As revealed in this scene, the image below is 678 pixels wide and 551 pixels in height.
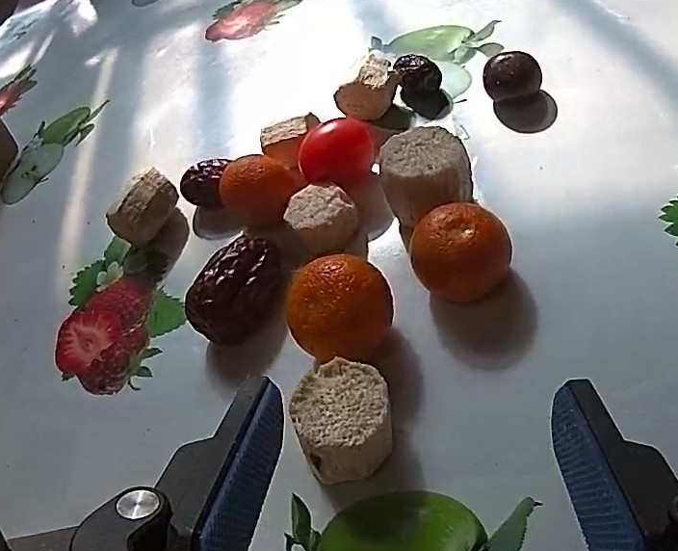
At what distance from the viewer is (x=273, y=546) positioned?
0.168 meters

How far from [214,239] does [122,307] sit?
52 mm

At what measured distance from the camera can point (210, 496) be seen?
0.086m

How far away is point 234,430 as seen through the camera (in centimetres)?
10.3

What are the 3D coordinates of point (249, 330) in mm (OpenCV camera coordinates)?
(-33, 21, 218)

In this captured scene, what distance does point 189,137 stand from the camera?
12.45 inches

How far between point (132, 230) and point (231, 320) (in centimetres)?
8.3

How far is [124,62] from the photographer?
41.9cm

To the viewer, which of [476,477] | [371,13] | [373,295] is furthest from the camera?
[371,13]

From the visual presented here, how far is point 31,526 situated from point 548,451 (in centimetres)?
19.4

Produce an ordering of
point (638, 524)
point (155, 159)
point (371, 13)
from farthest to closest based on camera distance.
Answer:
point (371, 13) → point (155, 159) → point (638, 524)

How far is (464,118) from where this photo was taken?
25.5cm

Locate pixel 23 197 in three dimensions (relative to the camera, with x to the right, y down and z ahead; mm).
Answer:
(-209, -47, 348)

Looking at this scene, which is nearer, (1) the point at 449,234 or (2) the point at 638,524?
(2) the point at 638,524

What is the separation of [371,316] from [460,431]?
0.146 feet

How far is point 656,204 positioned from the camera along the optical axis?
19.3 centimetres

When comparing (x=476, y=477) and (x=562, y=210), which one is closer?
(x=476, y=477)

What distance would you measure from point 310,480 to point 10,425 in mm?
151

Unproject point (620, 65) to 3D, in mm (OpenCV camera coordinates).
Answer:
(132, -99, 245)

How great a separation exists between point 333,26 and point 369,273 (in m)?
0.219

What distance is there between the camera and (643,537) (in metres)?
0.069

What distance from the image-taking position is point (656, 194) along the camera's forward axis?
0.196m

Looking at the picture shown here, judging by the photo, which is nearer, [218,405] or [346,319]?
[346,319]
